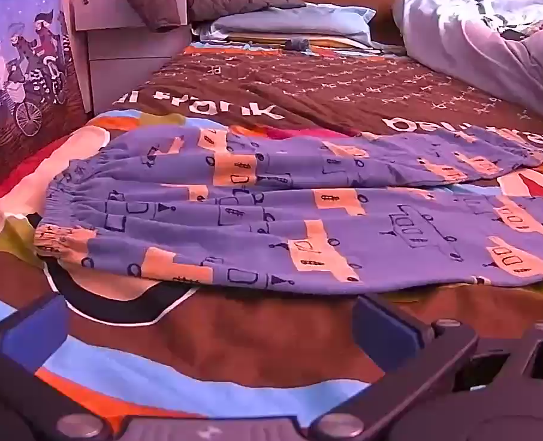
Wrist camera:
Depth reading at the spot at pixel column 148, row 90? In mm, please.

~679mm

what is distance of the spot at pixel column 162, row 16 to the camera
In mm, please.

~1279mm

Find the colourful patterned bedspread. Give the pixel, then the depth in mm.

column 145, row 349, 214mm

